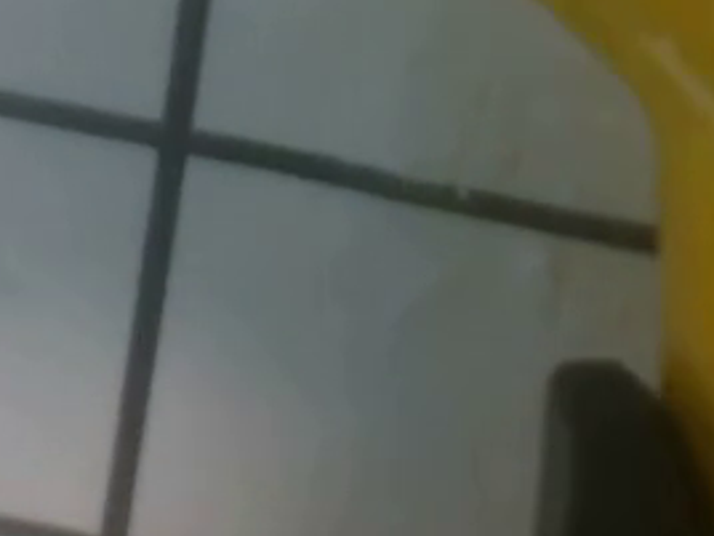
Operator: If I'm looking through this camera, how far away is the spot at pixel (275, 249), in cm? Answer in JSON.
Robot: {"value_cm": 14.3}
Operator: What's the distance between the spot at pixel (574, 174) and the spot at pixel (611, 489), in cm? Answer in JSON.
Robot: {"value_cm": 4.7}
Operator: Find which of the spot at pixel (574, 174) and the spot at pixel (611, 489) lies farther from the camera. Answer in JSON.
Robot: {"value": "spot at pixel (574, 174)"}
